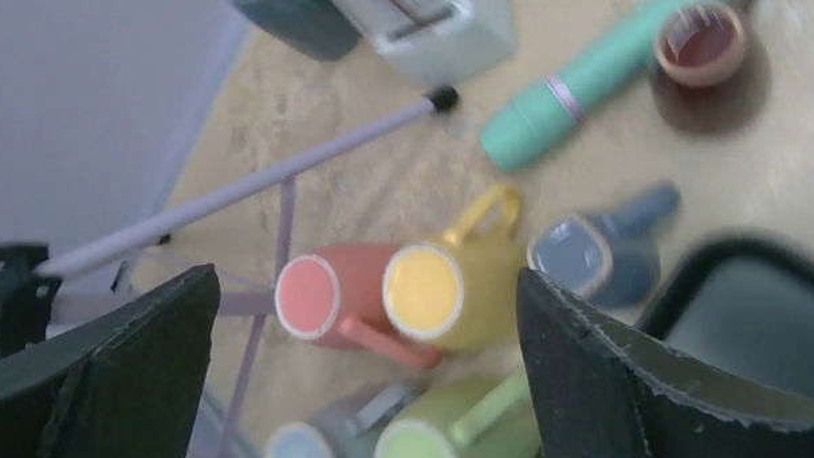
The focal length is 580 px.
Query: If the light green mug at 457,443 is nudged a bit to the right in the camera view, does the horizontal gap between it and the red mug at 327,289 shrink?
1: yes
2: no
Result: 2
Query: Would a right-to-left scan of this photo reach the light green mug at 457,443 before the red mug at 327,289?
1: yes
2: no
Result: 1
